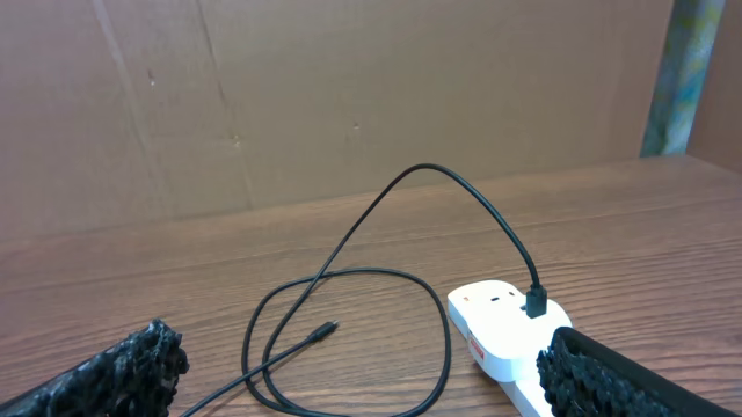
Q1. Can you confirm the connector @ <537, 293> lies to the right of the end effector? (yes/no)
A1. yes

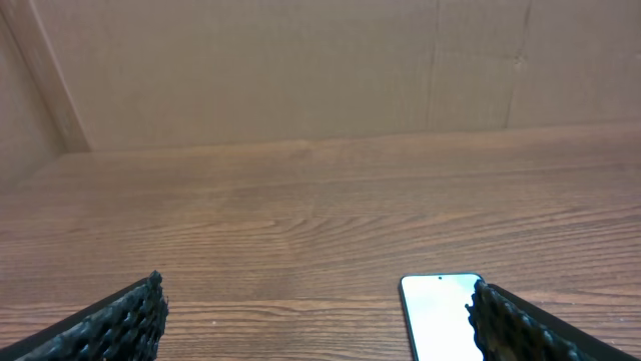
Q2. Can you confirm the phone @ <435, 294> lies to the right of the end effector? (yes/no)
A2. yes

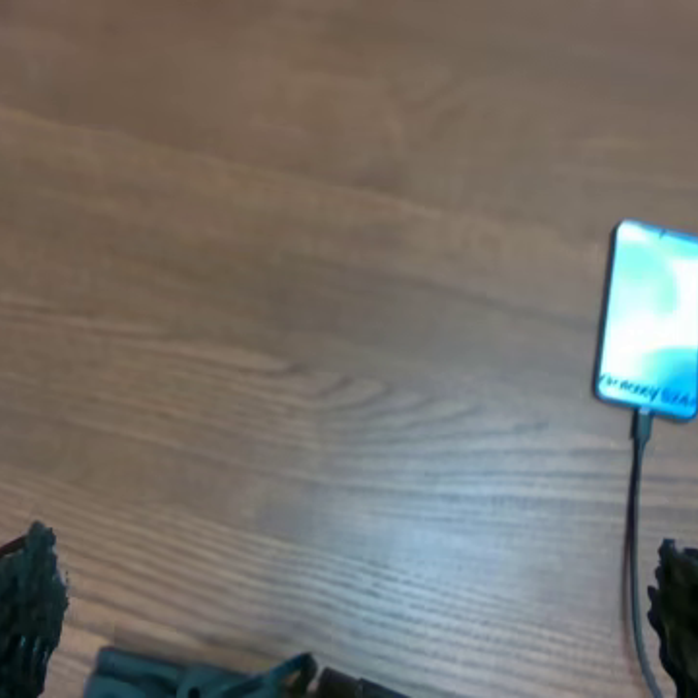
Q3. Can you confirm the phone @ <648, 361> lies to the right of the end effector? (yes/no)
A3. yes

